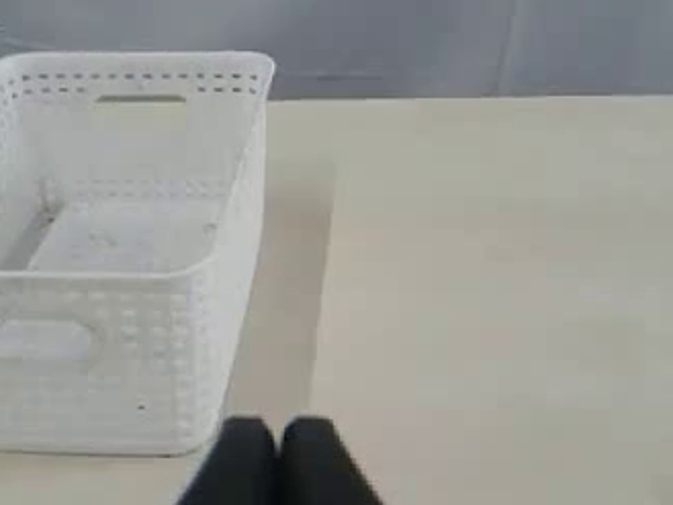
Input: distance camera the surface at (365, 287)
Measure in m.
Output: 0.491 metres.
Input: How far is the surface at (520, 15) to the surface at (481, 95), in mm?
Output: 95 millimetres.
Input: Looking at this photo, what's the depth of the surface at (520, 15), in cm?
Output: 100.0 centimetres.
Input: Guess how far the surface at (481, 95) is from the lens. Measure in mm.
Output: 1061 millimetres.
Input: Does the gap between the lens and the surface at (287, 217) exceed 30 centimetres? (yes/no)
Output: Yes.
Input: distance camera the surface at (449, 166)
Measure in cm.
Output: 59.7 centimetres.
